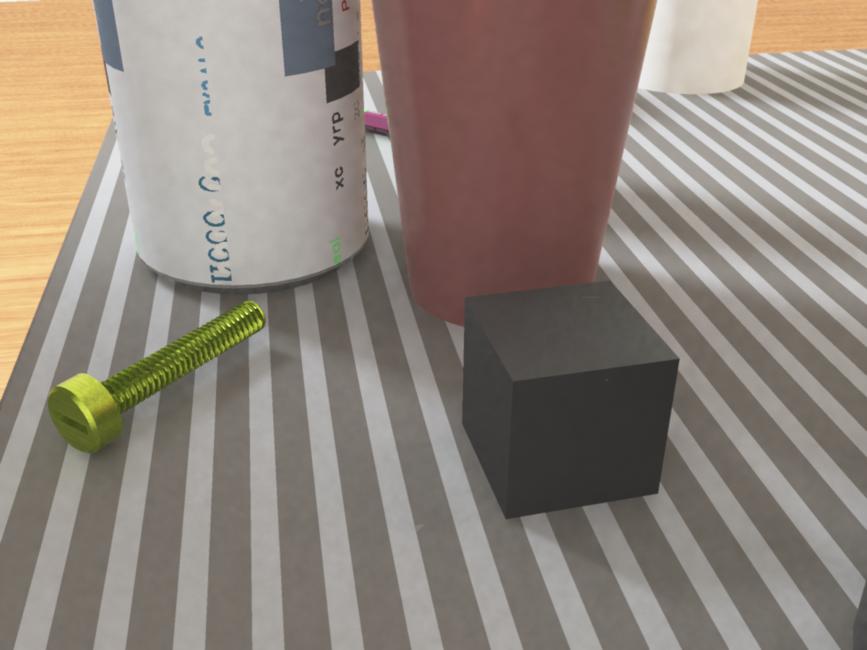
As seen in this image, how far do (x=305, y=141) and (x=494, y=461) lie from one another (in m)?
0.099

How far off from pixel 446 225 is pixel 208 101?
0.205 ft

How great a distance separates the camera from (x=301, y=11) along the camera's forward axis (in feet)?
0.696

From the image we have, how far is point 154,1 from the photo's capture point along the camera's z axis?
205 millimetres

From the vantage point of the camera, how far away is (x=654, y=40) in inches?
15.80

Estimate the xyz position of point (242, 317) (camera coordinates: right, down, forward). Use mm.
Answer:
(-44, -2, 214)

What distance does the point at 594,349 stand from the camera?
0.163 meters

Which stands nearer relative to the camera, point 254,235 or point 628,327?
point 628,327

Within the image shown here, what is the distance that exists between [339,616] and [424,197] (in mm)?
103

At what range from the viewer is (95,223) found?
0.285m

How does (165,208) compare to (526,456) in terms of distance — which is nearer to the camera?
(526,456)

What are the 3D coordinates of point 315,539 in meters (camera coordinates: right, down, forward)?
(-0.021, 0.038, 0.165)

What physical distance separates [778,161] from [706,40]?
8.8cm

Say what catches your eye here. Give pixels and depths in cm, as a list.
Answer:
- cube (566,396): 15.9 cm

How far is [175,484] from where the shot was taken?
178mm

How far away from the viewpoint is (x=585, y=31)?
7.35 inches

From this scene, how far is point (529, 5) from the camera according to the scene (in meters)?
0.181
